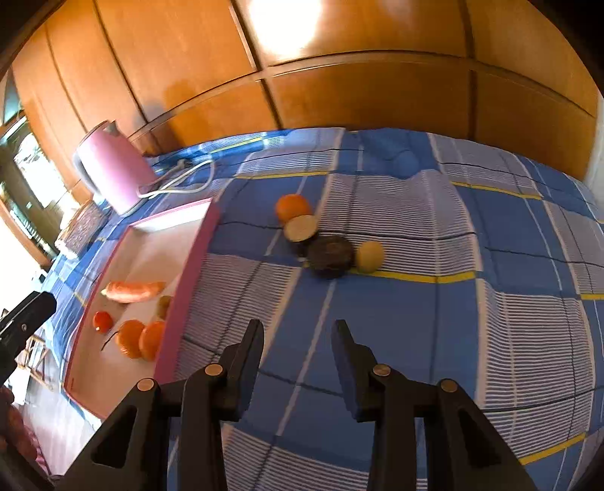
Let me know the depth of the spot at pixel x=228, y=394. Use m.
0.068 m

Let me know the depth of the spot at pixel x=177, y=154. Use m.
0.519 m

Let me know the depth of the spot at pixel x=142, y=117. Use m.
0.456 m

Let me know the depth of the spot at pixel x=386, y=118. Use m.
0.347 m

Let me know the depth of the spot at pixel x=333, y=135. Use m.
0.349 m

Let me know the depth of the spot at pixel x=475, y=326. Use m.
0.134 m

